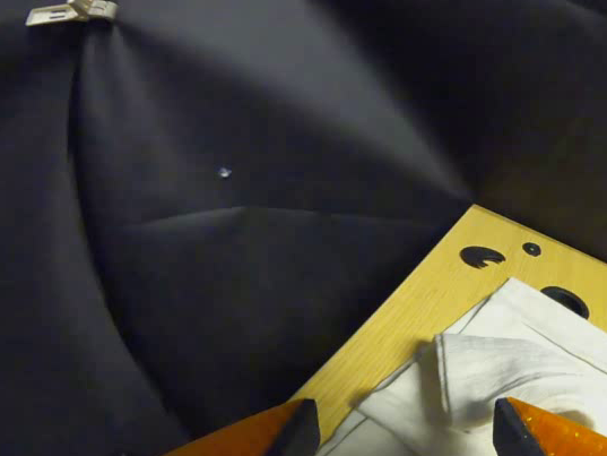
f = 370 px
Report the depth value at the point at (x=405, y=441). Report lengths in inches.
~5.9 in
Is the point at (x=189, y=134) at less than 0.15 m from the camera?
No
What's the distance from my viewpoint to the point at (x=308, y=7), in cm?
~31.7 cm
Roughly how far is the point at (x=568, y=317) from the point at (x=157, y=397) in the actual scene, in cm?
~55.3 cm
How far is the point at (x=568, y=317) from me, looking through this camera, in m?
~0.230 m
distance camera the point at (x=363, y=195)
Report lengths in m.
~0.428 m
